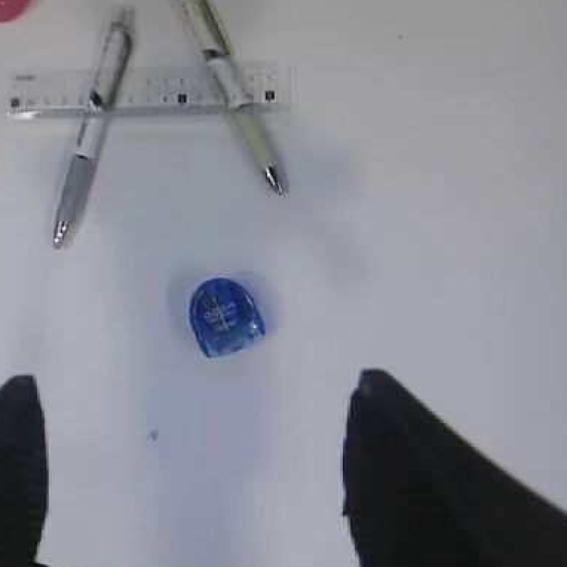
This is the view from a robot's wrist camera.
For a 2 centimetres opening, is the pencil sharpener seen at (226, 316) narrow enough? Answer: No.
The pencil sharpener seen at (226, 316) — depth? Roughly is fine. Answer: Roughly 15 inches.
